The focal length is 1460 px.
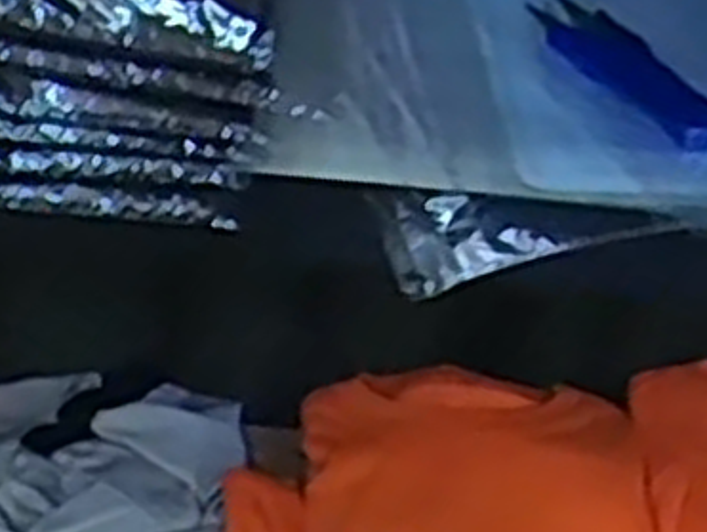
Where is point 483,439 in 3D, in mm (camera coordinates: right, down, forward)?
(80, 108, 914)

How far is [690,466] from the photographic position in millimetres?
942

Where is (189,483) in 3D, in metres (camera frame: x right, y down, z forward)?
(-0.110, 0.146, 0.976)

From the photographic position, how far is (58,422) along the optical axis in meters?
0.993

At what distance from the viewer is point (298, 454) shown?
1.006m

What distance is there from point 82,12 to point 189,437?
1.997ft

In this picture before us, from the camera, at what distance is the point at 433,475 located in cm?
89.7

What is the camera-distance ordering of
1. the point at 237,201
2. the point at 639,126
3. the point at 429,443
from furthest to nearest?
1. the point at 429,443
2. the point at 639,126
3. the point at 237,201

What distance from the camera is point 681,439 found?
951mm

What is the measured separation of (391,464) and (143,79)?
20.30 inches

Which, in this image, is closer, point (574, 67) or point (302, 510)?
point (574, 67)

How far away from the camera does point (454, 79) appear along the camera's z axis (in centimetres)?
53.6

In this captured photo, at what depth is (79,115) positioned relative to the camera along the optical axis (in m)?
0.453

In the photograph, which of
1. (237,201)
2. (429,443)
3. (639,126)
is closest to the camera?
(237,201)

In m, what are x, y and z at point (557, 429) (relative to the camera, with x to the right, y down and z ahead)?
(0.127, 0.102, 0.925)

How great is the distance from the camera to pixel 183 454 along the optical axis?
39.19 inches

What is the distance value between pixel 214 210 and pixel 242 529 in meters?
0.501

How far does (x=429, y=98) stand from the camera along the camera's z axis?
522mm

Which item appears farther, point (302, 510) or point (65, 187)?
point (302, 510)

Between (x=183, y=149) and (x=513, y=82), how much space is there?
14.1 centimetres

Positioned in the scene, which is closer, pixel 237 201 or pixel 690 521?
pixel 237 201

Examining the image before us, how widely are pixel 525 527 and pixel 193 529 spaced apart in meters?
0.215
